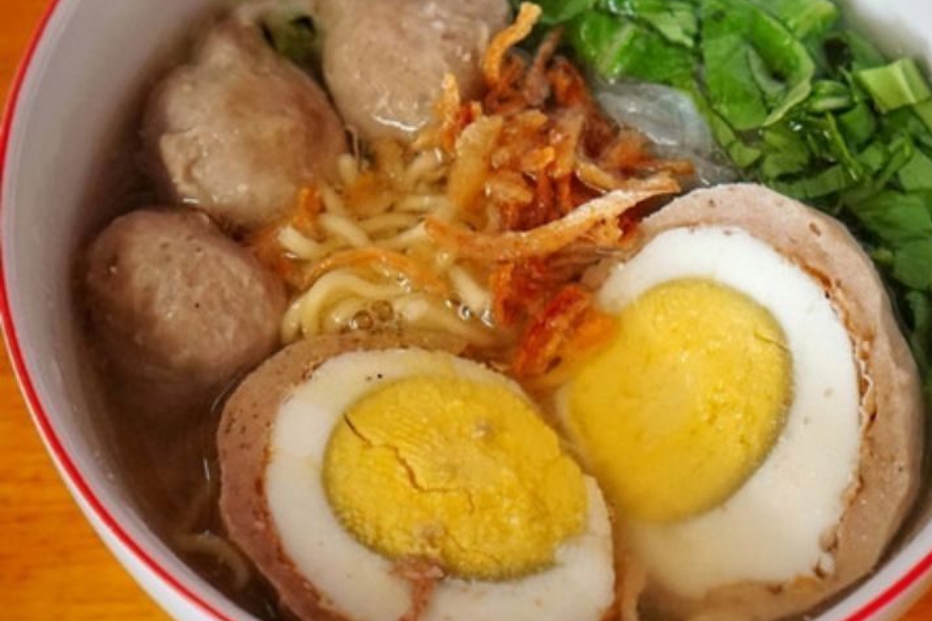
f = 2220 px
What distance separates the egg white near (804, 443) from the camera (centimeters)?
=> 29.7 centimeters.
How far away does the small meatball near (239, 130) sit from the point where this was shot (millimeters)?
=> 316 millimeters.
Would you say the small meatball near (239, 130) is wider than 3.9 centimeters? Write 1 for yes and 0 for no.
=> 0
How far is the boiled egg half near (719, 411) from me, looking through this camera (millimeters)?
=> 299 millimeters.
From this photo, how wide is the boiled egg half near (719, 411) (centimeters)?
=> 4.0 centimeters.
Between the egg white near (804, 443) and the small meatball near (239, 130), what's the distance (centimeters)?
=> 9.1 centimeters.
